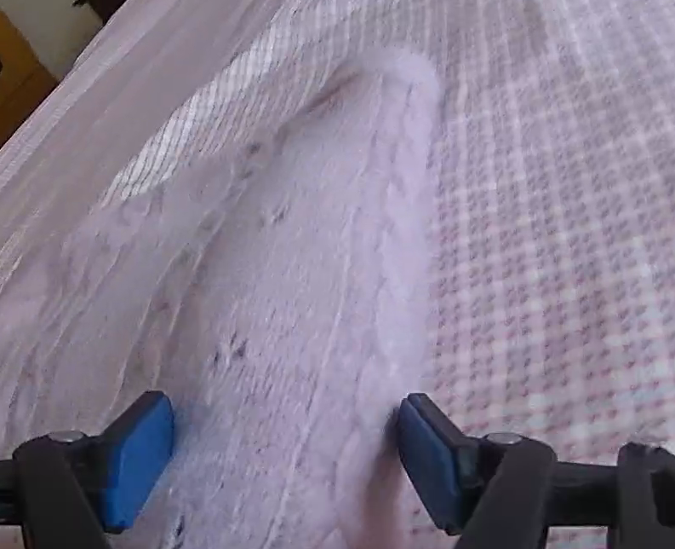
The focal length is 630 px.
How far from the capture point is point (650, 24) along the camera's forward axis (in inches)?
10.51

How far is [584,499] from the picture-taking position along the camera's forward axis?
8.8cm

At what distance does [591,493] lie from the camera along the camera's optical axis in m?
0.087

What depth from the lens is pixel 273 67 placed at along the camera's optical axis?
0.469 m

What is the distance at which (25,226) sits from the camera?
54.4 cm

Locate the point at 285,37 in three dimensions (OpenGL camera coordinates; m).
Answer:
(-0.040, 0.190, -0.489)

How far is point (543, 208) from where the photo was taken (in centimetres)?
21.8

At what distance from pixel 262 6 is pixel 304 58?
257 millimetres

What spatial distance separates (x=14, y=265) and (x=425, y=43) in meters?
0.371

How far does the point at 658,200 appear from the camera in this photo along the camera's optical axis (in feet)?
0.624

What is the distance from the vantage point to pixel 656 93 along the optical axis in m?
0.228

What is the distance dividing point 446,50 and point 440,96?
64mm

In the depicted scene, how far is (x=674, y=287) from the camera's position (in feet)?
0.550

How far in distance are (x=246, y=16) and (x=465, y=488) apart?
0.665 m

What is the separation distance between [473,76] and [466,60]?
0.021 m

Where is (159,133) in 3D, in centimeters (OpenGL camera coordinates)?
(-13.3, 10.6, -45.9)

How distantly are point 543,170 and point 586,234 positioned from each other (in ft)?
0.145

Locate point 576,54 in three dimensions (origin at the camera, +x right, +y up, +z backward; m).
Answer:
(0.117, 0.104, -0.279)
